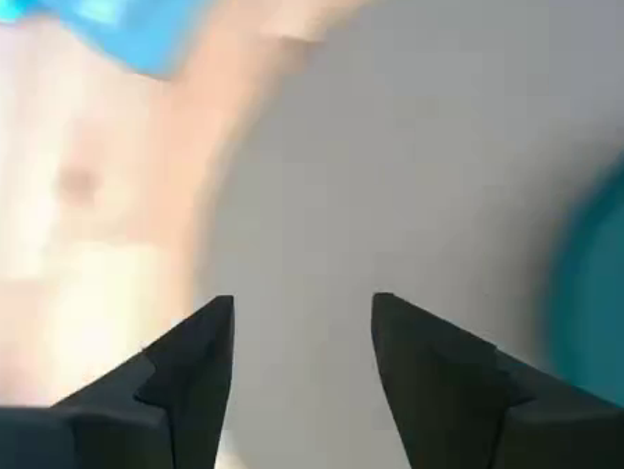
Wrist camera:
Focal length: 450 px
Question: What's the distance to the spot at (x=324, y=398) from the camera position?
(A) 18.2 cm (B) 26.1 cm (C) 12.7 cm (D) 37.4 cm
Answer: (B)

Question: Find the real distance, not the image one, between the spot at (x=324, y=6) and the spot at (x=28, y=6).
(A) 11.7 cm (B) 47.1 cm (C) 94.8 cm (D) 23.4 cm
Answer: (D)

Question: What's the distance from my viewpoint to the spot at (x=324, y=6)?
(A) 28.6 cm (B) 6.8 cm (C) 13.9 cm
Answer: (A)

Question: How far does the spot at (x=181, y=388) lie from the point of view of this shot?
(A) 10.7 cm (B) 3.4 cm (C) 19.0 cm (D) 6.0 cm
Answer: (D)

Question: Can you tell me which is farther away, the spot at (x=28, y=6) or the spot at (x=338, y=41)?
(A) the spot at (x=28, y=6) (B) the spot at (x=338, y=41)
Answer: (A)

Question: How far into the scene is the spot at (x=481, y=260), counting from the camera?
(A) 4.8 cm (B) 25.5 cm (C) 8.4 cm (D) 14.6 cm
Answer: (B)

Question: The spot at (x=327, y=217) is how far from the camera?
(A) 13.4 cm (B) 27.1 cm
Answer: (B)

